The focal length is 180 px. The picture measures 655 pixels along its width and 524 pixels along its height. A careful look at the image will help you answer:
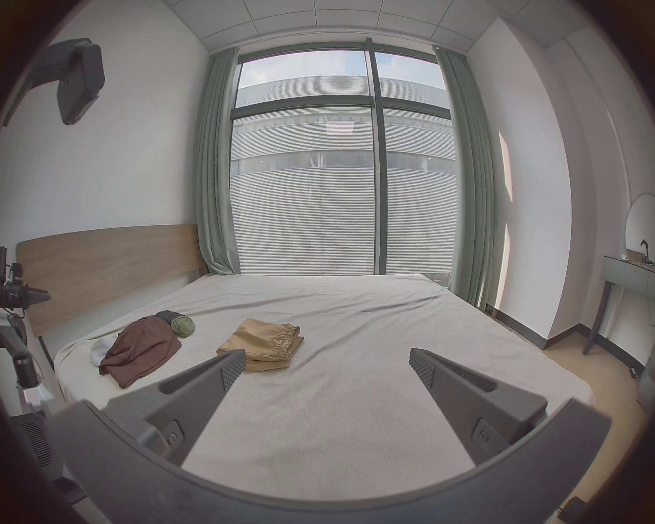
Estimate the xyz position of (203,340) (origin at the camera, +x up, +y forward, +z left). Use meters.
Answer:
(-0.304, 0.565, 0.481)

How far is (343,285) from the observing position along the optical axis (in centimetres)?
123.8

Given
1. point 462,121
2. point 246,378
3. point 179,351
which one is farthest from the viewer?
point 462,121

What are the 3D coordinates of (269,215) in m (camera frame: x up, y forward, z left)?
(0.425, 1.551, 0.530)

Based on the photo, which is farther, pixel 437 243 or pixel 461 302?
pixel 437 243

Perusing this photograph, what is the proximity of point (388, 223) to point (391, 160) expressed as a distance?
22.26 inches

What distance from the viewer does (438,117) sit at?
1.266m

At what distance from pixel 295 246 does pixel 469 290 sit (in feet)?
5.518

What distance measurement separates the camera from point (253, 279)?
138.5cm

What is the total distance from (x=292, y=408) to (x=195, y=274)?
1.600 meters

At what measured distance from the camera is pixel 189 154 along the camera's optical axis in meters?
1.208

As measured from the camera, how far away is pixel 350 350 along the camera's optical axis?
21.61 inches

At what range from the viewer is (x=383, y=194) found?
1.377 meters

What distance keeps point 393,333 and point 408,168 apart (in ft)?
4.548

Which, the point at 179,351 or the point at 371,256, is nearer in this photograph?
the point at 179,351

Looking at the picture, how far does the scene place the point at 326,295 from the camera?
104.6 cm

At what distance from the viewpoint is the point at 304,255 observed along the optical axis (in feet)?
5.275

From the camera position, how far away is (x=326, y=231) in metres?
1.572

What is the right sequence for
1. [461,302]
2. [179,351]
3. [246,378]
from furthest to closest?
[461,302] → [179,351] → [246,378]

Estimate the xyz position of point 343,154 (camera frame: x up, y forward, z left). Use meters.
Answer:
(0.977, 1.447, -0.150)

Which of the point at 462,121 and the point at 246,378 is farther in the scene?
the point at 462,121

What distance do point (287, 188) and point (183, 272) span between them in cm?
114.0

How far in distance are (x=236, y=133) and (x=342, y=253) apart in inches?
62.97
